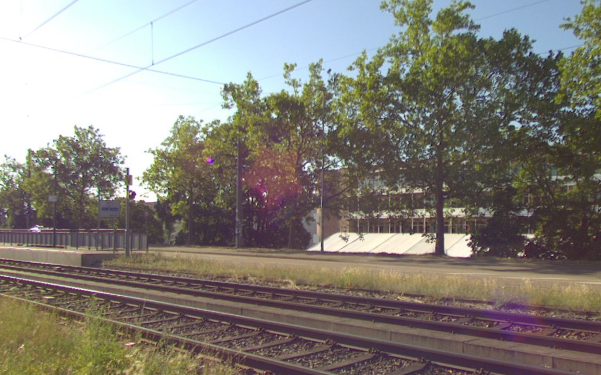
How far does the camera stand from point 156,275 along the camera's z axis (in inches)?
625

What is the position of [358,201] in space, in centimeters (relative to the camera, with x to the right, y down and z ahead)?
(435, 105, 4290)

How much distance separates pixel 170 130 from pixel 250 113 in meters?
14.9

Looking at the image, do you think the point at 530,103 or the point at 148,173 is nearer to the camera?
the point at 530,103

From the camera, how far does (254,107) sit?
3875 centimetres

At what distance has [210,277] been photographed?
15983 mm

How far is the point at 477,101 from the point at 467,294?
20.1 m

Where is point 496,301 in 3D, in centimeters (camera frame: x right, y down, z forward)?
(343, 193, 991)

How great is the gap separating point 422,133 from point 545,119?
254 inches

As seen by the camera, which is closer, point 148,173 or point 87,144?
point 148,173

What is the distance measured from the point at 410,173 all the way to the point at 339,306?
21.3m

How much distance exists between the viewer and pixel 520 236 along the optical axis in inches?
1188

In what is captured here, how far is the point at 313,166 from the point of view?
4533 cm

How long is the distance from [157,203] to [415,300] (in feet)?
156

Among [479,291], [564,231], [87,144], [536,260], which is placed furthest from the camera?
[87,144]

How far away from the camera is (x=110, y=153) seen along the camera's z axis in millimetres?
66645

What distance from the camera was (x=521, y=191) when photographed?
32.4 meters

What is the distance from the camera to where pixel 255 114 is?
39.9 metres

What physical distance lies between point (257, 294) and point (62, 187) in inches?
2116

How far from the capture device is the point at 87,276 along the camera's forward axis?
15.6 m

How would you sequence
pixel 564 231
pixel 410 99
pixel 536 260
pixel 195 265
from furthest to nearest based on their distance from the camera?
pixel 564 231 > pixel 410 99 > pixel 536 260 > pixel 195 265

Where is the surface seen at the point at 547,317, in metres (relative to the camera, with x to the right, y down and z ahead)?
(3.50, 1.80, 8.01)

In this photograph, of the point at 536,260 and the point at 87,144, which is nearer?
the point at 536,260
